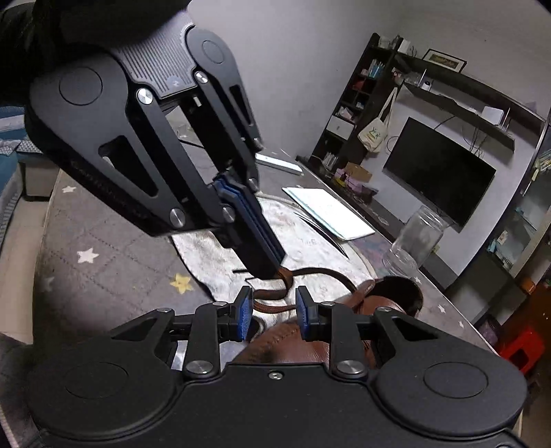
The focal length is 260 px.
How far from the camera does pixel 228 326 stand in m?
0.09

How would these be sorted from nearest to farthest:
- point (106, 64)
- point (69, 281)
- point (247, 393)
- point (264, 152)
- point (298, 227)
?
1. point (247, 393)
2. point (106, 64)
3. point (69, 281)
4. point (298, 227)
5. point (264, 152)

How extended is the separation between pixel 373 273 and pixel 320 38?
2268 millimetres

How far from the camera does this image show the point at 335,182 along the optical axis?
2.33 metres

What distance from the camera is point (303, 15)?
5.246ft

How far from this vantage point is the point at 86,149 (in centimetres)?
6.5

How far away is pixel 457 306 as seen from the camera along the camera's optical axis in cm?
172.2

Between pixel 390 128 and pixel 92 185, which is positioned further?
pixel 390 128

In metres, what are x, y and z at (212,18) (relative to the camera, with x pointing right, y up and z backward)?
(-0.455, 1.517, -1.347)

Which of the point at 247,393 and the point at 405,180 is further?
the point at 405,180

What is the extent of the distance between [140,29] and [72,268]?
214mm

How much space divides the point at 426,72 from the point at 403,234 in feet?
7.61

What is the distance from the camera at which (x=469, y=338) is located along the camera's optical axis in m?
0.37

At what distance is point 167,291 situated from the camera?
0.23 metres

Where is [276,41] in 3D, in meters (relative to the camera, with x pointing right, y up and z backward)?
(0.010, 1.528, -1.686)

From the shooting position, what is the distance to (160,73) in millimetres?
90

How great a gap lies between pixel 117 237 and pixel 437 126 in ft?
8.31
